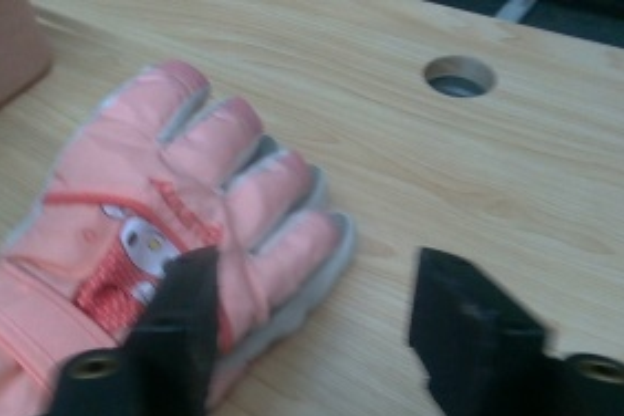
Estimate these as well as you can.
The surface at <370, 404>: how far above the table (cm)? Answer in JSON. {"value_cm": 0.0}
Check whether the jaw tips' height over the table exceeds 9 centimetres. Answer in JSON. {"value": true}
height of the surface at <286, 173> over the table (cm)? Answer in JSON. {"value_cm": 5.9}
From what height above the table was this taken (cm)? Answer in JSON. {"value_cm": 21.1}
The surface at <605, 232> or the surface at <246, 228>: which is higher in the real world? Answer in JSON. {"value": "surface at <246, 228>"}
